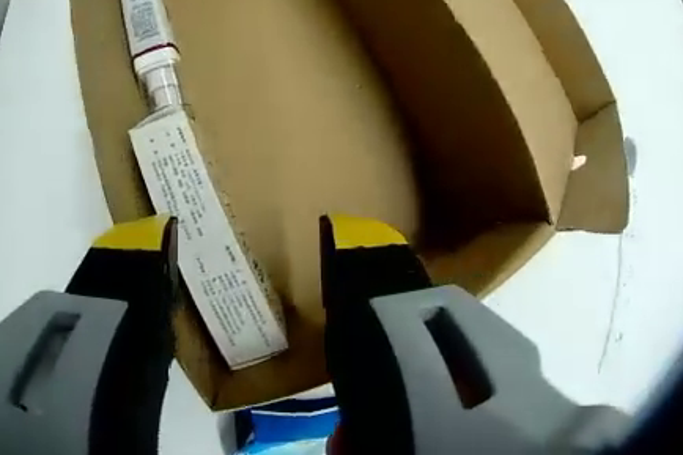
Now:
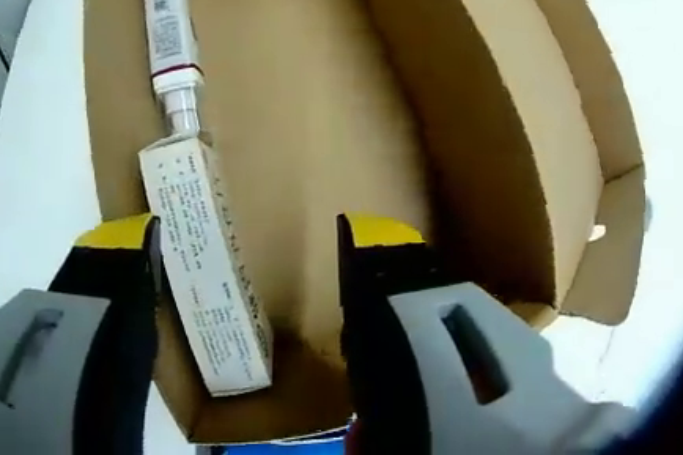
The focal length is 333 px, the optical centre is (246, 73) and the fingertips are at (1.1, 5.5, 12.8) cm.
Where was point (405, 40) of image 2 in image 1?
[368, 10]
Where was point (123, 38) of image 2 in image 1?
[105, 25]
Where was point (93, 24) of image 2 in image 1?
[79, 11]
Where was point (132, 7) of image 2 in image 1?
out of view
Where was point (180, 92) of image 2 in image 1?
[160, 69]
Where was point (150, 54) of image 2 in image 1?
[129, 38]
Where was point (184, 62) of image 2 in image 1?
[162, 42]
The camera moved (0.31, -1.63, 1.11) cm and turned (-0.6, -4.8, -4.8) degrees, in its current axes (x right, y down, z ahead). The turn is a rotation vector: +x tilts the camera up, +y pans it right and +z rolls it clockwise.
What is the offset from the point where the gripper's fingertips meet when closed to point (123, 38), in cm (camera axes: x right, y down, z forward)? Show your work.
Same point in image 1: (105, 25)
Lens distortion: too large to triangulate
Estimated depth ≈ 17.0 cm
Right of the camera ≈ -6.6 cm
Down from the camera ≈ -1.9 cm
From the fingertips = (right, down, depth) − fingertips = (-6.6, -1.9, 17.0) − (1.1, 5.5, 12.8) = (-7.7, -7.4, 4.2) cm
Would the fingertips close on that exact spot? no
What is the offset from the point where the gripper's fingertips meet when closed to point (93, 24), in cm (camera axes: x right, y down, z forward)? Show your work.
Same point in image 1: (79, 11)
Lens distortion: too large to triangulate
Estimated depth ≈ 14.1 cm
Right of the camera ≈ -7.1 cm
Down from the camera ≈ -2.3 cm
From the fingertips = (right, down, depth) − fingertips = (-7.1, -2.3, 14.1) − (1.1, 5.5, 12.8) = (-8.2, -7.8, 1.3) cm
Would the fingertips close on that exact spot? no
